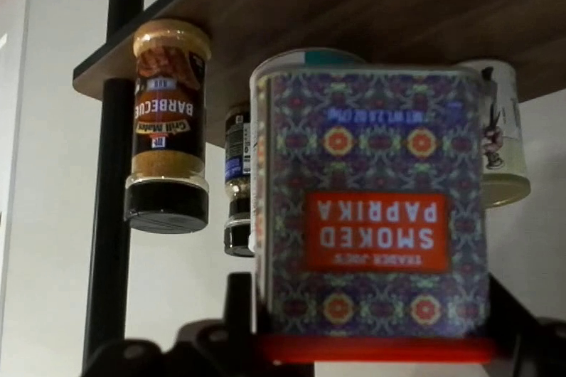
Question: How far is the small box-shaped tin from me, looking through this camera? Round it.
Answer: The depth is 14 cm.

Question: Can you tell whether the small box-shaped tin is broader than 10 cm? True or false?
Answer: false

